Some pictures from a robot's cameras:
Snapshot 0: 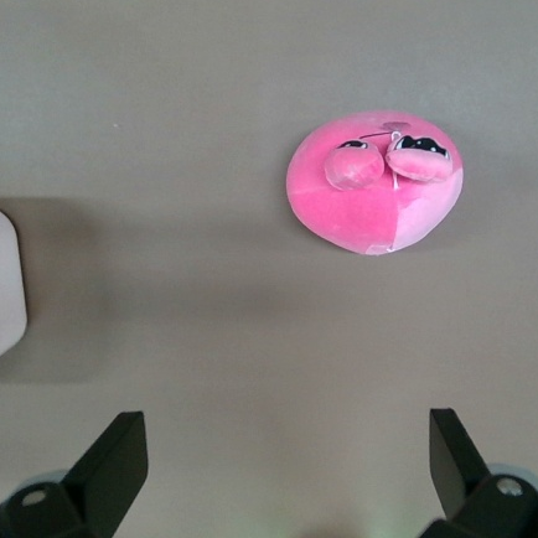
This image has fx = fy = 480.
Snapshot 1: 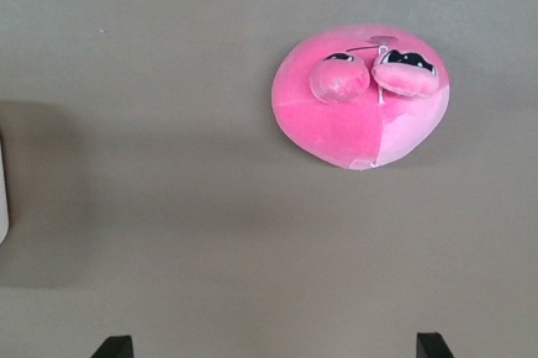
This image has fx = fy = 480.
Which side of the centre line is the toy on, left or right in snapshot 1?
right
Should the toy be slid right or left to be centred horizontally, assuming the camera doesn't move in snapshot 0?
left
